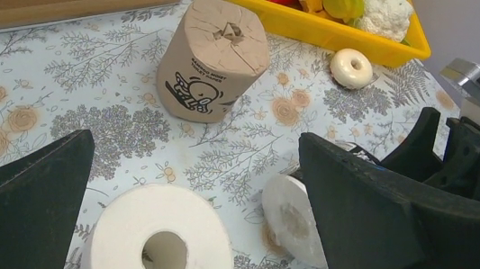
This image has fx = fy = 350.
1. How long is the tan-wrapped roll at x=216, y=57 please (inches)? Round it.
6 in.
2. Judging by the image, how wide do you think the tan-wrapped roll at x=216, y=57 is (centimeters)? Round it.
10 cm.
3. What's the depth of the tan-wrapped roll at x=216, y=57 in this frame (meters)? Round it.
0.36 m.
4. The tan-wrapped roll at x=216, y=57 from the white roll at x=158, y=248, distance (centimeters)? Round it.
19 cm.
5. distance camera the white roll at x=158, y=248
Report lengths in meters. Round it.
0.27 m.
